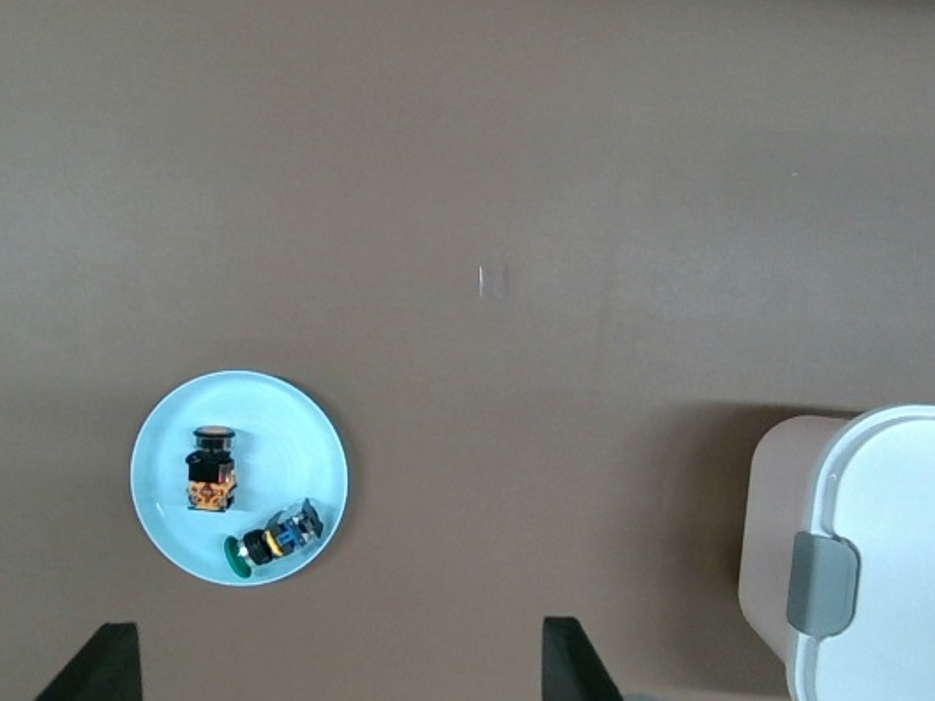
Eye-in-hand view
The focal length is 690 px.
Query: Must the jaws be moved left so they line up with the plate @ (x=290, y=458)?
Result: Yes
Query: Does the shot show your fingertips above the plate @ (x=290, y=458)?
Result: No
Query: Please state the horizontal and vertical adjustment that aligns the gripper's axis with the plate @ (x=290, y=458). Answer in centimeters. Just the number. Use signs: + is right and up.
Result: (-7.5, -4.6)
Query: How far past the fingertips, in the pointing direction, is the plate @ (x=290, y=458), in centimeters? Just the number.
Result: 42.5
